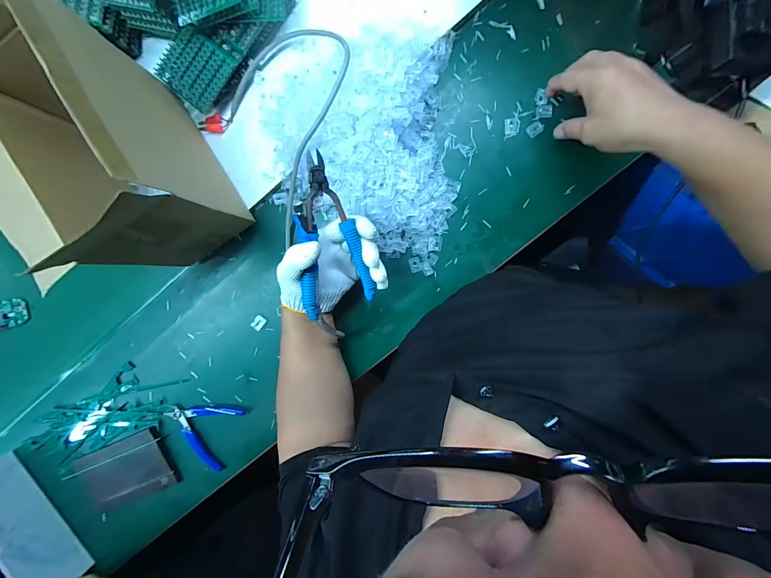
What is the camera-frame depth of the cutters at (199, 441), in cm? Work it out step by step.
Edges: (165, 414), (246, 413)
True size parallel to the image plane ≈ 12.4 cm
Size in pixels = √((246 − 165)² + (414 − 413)²) = 81 px
Focal length ≈ 330 px
Depth = focal length × true size ÷ size in pixels = 330 × 12.4 ÷ 81 = 50.5 cm
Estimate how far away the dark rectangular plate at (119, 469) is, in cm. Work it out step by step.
Edges: (83, 490), (168, 453)
True size parallel to the image plane ≈ 14.5 cm
Size in pixels = √((168 − 83)² + (490 − 453)²) = 93 px
Depth = focal length × true size ÷ size in pixels = 330 × 14.5 ÷ 93 = 51.5 cm
